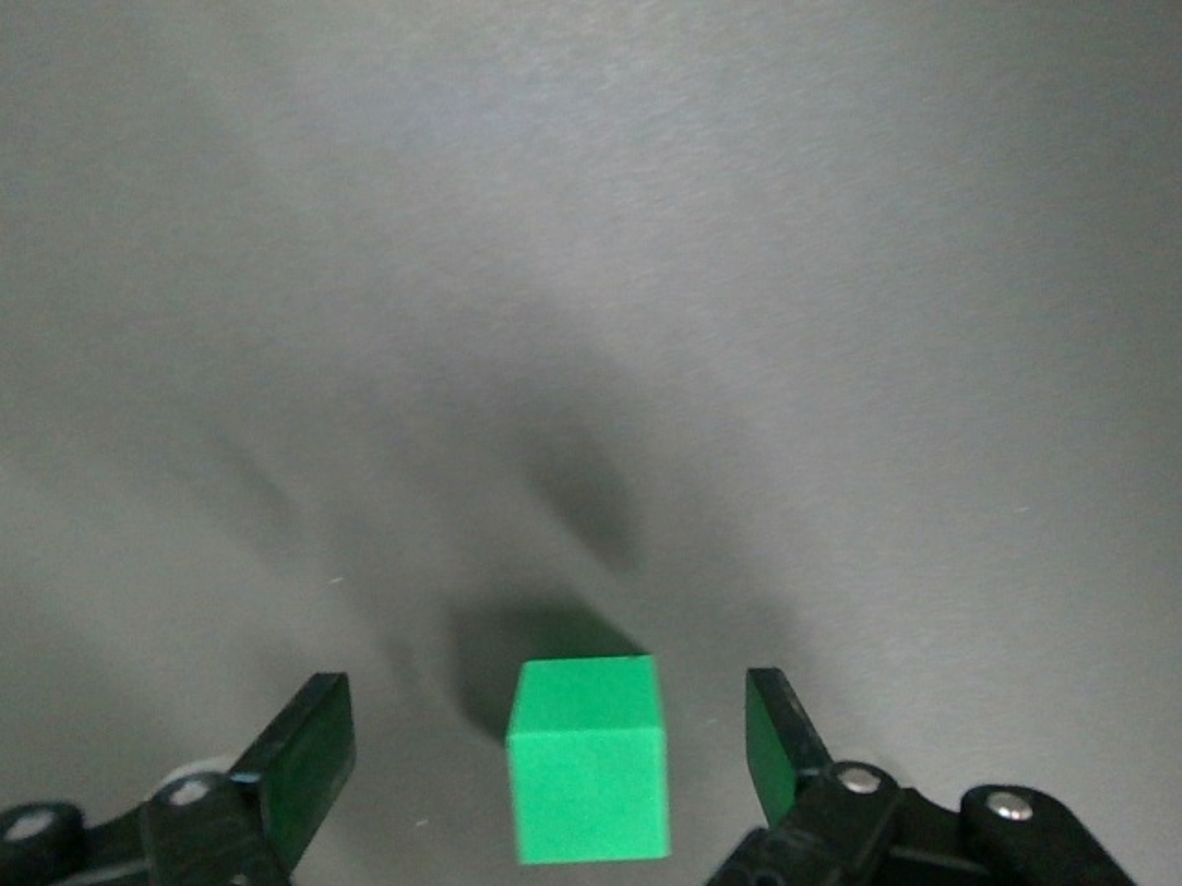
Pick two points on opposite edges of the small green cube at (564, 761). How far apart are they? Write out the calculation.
Real size ≈ 3.4 cm
Endpoints: (509, 764), (666, 756)
Size in the image = √((666 − 509)² + (764 − 756)²) = 157 px
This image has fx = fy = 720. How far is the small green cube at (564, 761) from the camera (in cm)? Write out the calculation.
Distance = focal length × real size / size in the image = 720 × 3.4 / 157 = 15.6 cm
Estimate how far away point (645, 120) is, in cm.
16.1
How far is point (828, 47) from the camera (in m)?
0.158
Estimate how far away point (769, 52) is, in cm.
15.8
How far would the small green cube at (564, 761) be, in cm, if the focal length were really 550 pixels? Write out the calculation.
Distance = focal length × real size / size in the image = 550 × 3.4 / 157 = 11.9 cm
